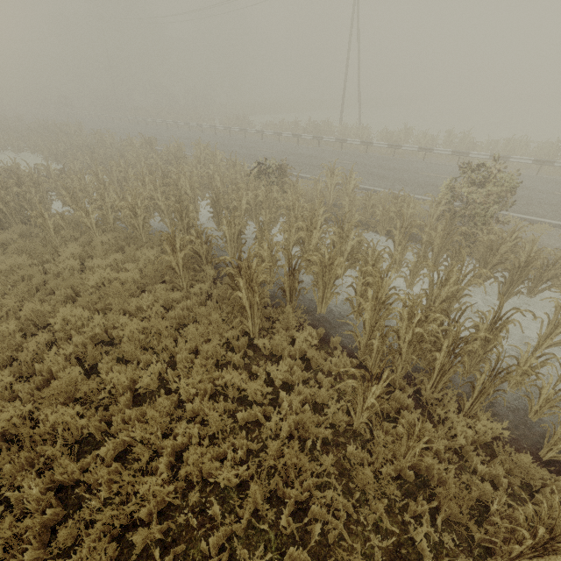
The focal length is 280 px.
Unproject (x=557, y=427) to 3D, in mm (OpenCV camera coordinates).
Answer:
(4695, 2492, 4762)

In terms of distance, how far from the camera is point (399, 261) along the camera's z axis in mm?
8219

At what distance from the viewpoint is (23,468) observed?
13.3 feet

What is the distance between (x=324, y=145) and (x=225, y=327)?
2230 cm

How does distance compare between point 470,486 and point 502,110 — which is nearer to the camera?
point 470,486

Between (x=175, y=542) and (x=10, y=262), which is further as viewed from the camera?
(x=10, y=262)

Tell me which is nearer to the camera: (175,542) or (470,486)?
(175,542)

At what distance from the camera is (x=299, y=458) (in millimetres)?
3850

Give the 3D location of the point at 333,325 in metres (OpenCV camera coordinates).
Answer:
(1.27, 1.08, 6.71)

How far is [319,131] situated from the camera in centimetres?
2398

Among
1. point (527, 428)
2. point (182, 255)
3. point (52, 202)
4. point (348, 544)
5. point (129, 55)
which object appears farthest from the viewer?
point (129, 55)

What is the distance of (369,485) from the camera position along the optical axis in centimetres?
373

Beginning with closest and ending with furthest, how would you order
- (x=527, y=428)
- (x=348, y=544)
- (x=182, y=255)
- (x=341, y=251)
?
(x=348, y=544)
(x=527, y=428)
(x=182, y=255)
(x=341, y=251)

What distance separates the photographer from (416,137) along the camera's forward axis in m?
21.6

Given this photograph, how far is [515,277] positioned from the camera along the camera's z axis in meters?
6.90

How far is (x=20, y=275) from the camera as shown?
7.54 metres

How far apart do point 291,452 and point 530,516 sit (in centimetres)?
269

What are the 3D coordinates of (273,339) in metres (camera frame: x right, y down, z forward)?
(-0.14, 1.25, 5.92)

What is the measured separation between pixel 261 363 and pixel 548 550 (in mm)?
4295

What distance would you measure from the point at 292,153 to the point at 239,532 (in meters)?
20.3

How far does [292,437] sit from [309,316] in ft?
9.78
